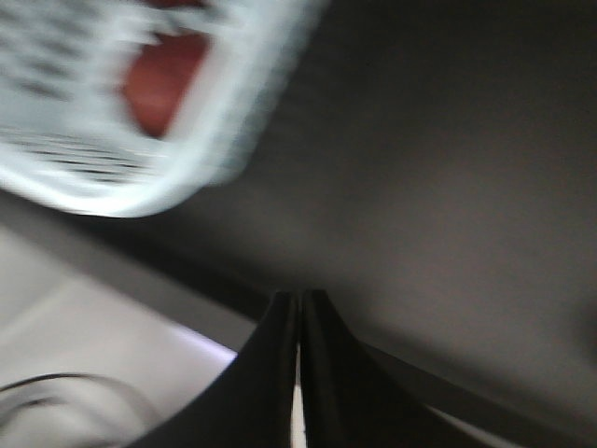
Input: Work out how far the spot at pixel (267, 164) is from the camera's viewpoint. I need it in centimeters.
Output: It's about 36.3 cm away.
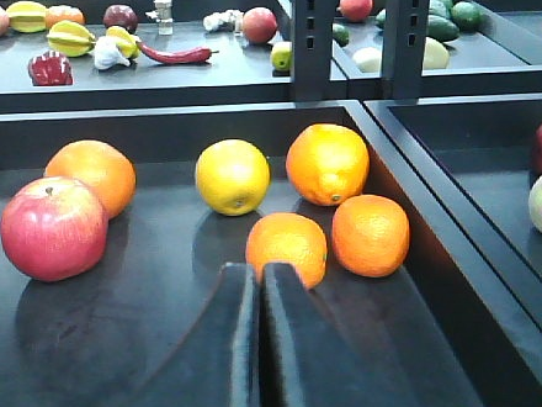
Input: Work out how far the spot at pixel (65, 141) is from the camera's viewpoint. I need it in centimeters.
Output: It's about 78.1 cm away.
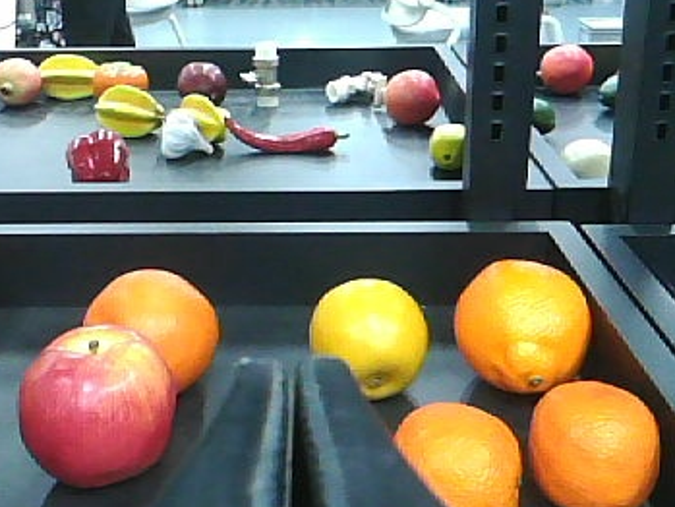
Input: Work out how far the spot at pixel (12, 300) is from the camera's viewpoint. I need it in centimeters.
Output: It's about 82.5 cm away.
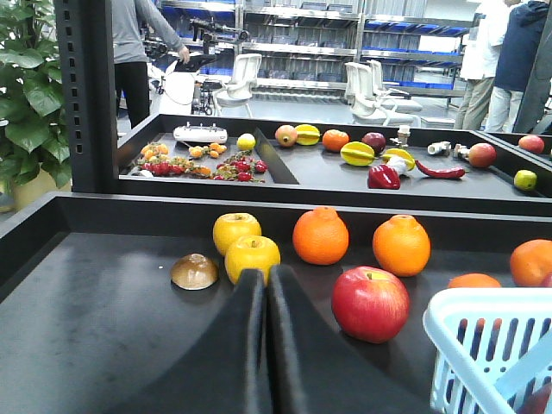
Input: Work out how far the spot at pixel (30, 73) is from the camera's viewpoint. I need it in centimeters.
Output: It's about 185.3 cm away.
